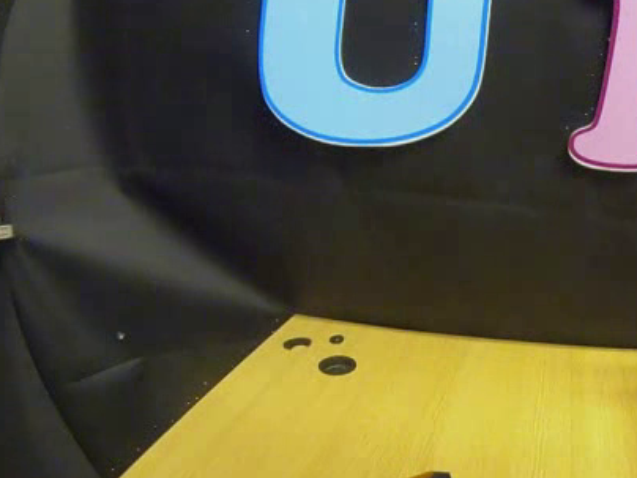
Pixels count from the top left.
far object the spot at pixel x=607, y=190 vs the spot at pixel x=551, y=298 = The spot at pixel x=551, y=298
farther object (the spot at pixel x=267, y=349 | the spot at pixel x=487, y=314) = The spot at pixel x=267, y=349
measured depth of the spot at pixel x=609, y=10 = 17 inches
